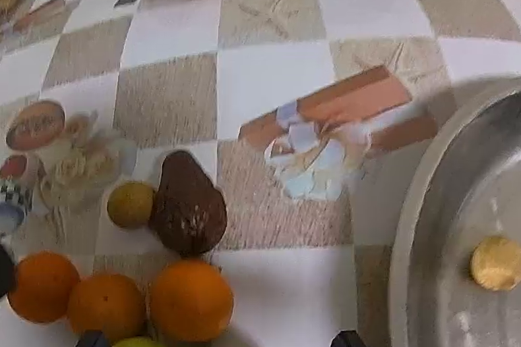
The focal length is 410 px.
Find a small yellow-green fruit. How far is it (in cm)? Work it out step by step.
Position in the image: (130, 204)
Edge pixels: (125, 229), (134, 181)
Apparent size = sqrt((134 - 125)**2 + (229 - 181)**2) = 49 px
True size ~ 2.4 cm
Depth = focal length * true size / apparent size = 410 * 2.4 / 49 = 20.1 cm
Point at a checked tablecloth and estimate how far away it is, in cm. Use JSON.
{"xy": [285, 45], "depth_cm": 21.5}
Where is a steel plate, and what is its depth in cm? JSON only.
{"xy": [444, 201], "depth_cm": 15.5}
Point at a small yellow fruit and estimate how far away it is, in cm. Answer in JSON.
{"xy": [497, 264], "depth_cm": 13.9}
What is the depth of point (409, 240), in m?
0.140
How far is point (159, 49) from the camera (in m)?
0.240
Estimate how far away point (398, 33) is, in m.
0.199
